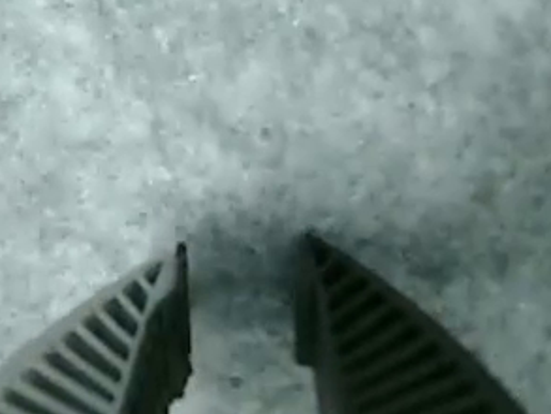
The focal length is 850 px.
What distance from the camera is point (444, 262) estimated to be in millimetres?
121

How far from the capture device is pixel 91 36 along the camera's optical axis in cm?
11.4

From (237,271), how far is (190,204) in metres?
0.012

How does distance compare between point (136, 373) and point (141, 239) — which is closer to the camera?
point (136, 373)

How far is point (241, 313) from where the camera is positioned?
12.4 cm

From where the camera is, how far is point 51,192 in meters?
0.121

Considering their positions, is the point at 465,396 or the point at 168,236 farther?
the point at 168,236

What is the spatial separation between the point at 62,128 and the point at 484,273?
0.063 metres

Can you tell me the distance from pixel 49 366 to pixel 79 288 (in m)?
0.026

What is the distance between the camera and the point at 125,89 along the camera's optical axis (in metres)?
0.116

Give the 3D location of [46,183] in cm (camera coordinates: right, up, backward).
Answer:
(-3.3, 0.3, -12.0)

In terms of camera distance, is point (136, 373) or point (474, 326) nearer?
point (136, 373)

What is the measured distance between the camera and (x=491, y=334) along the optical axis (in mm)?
123

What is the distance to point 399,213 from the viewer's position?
11.9cm

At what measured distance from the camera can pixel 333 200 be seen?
0.119 metres

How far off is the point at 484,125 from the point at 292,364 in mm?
44

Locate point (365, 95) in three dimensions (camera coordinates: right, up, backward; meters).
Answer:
(0.012, 0.015, -0.115)

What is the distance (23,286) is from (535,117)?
0.250ft

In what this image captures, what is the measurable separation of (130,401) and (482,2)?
0.067 metres

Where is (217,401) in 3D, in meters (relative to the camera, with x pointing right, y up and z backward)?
(-0.009, -0.029, -0.129)

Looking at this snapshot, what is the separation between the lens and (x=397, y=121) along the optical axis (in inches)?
4.55
